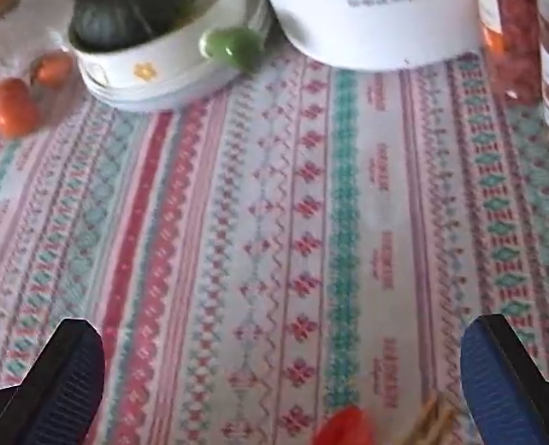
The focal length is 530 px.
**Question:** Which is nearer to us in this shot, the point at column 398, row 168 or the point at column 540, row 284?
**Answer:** the point at column 540, row 284

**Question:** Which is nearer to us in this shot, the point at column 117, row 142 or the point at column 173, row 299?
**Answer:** the point at column 173, row 299

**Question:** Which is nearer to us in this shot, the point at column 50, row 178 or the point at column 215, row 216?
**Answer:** the point at column 215, row 216

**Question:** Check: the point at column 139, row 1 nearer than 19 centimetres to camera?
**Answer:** no

